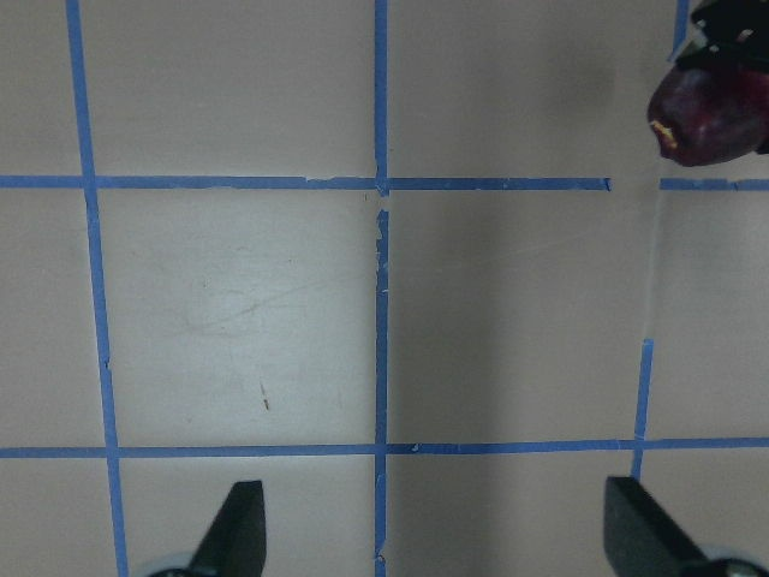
What's the approach-axis offset to the dark maroon apple near (709,111) from the fingertips? (Unit: centimetres) Answer: The dark maroon apple near (709,111): 22.3 centimetres.
What would it take, sideways and vertically, for the arm to point at the dark maroon apple near (709,111)? (Unit: centimetres) Answer: I'd say 19.6 centimetres to the right and 15.1 centimetres up.
